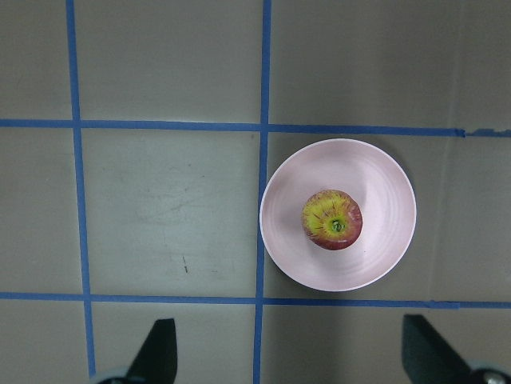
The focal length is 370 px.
<question>Is the fingertip distance to the apple shorter than 13 cm?</question>
<answer>No.</answer>
